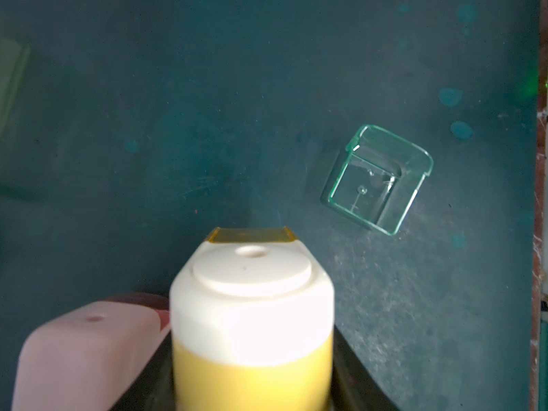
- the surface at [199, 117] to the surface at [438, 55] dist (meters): 0.216
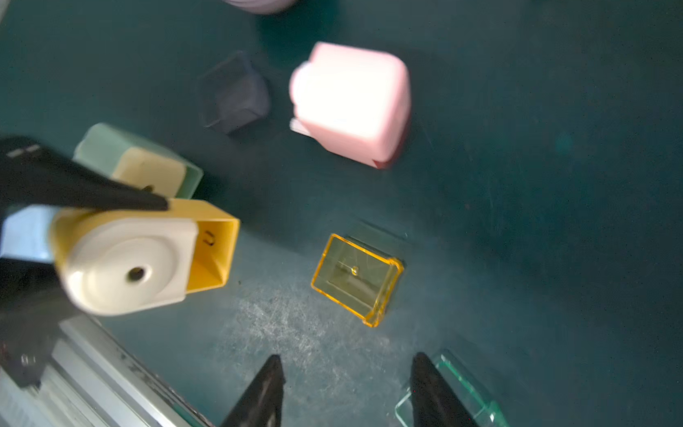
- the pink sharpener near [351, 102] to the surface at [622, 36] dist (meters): 0.224
